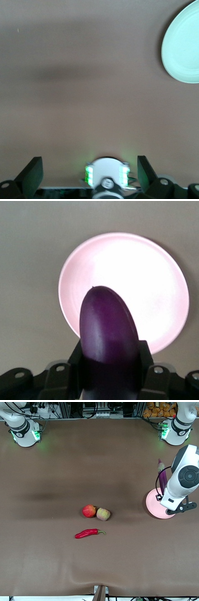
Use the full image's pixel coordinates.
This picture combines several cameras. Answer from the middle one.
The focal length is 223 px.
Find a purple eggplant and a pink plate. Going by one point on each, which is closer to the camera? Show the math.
Purple eggplant: pixel (105, 325), depth ≈ 12.6 cm
Pink plate: pixel (160, 279), depth ≈ 32.6 cm
Compare the depths: 12.6 < 32.6
Closer to the camera: purple eggplant
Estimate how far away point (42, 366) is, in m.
0.433
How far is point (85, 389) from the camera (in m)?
0.133
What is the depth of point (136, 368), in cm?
13.1
